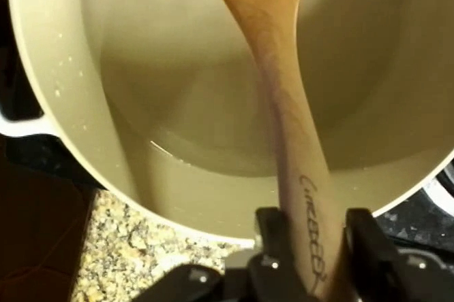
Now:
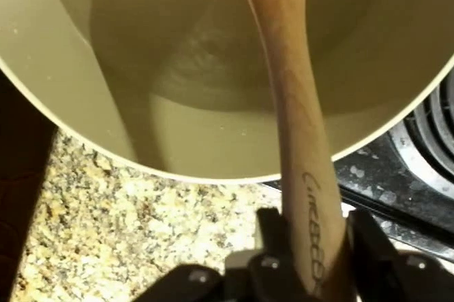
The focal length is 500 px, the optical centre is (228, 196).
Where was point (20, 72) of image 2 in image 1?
[95, 163]
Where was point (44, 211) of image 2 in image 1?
[81, 299]
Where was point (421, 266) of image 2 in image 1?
on the gripper
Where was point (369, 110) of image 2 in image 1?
[416, 155]
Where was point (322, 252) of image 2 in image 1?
moved
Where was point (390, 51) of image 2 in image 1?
[421, 101]
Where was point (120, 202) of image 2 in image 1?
hidden
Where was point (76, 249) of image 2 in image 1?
out of view
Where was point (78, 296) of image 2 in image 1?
out of view
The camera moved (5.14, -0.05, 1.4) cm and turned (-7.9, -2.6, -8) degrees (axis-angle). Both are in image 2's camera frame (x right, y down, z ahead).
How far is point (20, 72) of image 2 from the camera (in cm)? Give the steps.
In image 1: (95, 163)
Lens distortion: small
With the camera's turn undone = (95, 163) rotated by (7.9, 2.6, 8) degrees = (127, 77)
Shift in x = 127 - 20 = 107 px
Pixels from centre = 127 - 228 = -101 px
Depth = (focal length * move right - pixels from centre * move ahead) / shift = (500 * 5.14 - (-101) * 1.4) / 107 = (2570 - (-141.4)) / 107 = 2711.4 / 107 = 25.3 cm
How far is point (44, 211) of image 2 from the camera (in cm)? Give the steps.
In image 1: (81, 299)
Lens distortion: small
With the camera's turn undone = (81, 299) rotated by (7.9, 2.6, 8) degrees = (100, 209)
Shift in x = 100 - 44 = 56 px
Pixels from centre = 100 - 228 = -128 px
Depth = (focal length * move right - pixels from centre * move ahead) / shift = (500 * 5.14 - (-128) * 1.4) / 56 = (2570 - (-179.2)) / 56 = 2749.2 / 56 = 49.1 cm
